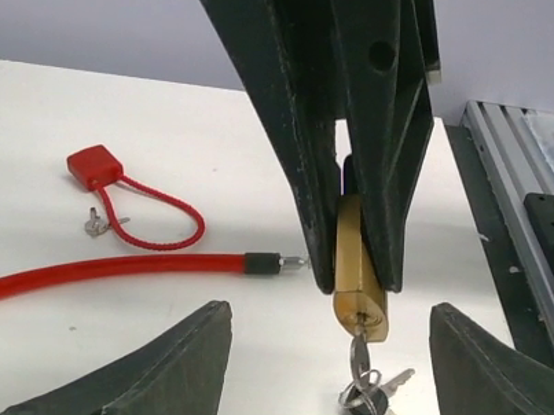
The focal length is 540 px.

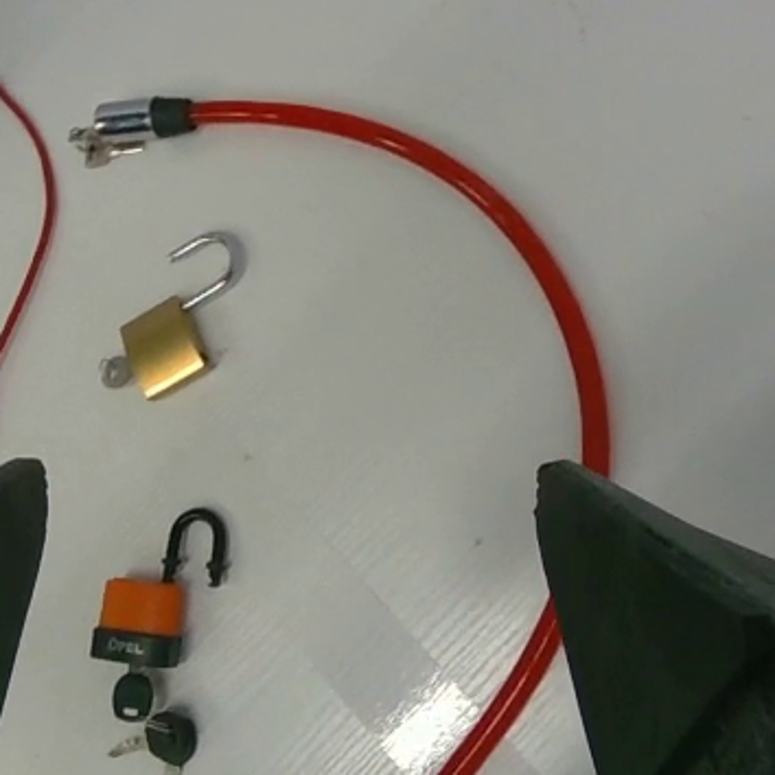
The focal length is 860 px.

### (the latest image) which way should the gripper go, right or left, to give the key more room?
right

